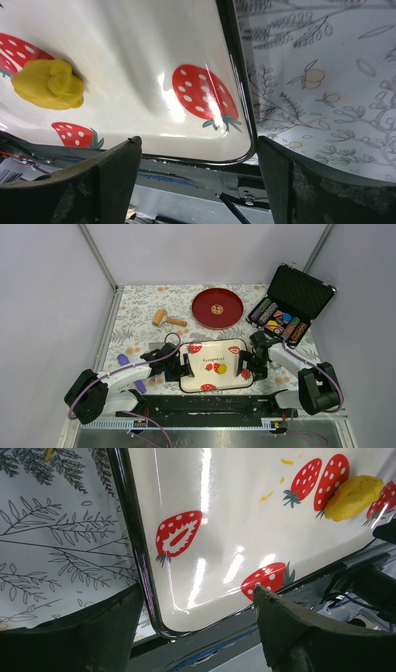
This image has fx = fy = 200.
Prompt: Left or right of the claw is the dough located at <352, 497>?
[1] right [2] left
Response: 1

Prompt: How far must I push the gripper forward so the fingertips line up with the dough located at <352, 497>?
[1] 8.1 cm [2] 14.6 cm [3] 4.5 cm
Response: 1

